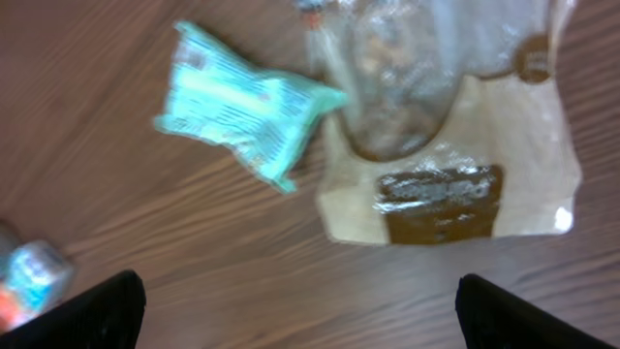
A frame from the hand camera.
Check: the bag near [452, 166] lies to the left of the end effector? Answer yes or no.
No.
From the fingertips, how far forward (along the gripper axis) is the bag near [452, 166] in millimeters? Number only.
92
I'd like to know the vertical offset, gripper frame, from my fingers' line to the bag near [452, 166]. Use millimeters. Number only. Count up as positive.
1
